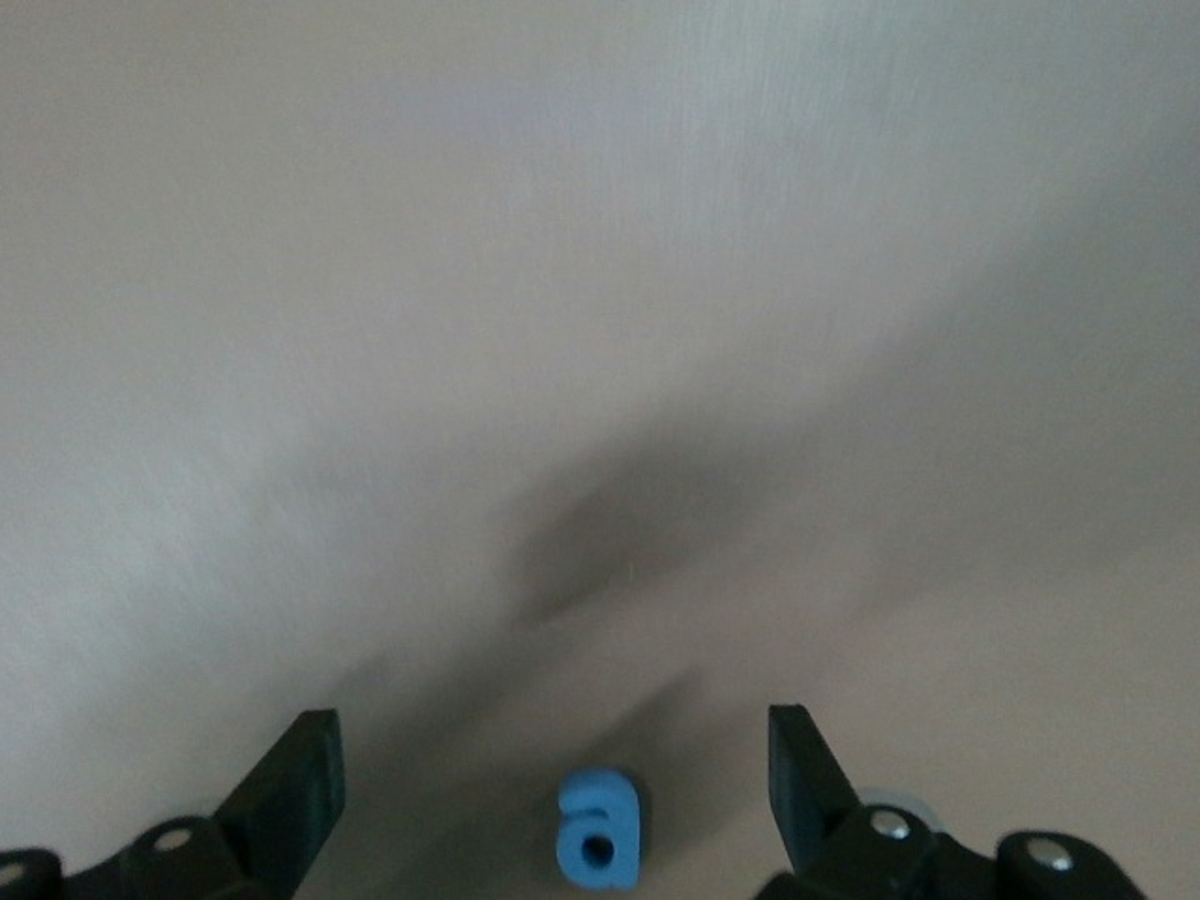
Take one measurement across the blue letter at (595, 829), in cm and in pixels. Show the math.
Real size: about 2.3 cm
Opposite edges: (559, 829), (640, 829)
Size in the image = 640 - 559 = 81 px
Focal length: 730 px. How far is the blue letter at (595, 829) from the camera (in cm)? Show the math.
Depth = focal length * real size / size in the image = 730 * 2.3 / 81 = 20.7 cm
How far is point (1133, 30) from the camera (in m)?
0.171
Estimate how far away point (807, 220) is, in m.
0.180
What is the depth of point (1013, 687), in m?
0.201
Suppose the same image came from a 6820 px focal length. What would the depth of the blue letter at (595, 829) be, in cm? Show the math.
Depth = focal length * real size / size in the image = 6820 * 2.3 / 81 = 193.7 cm
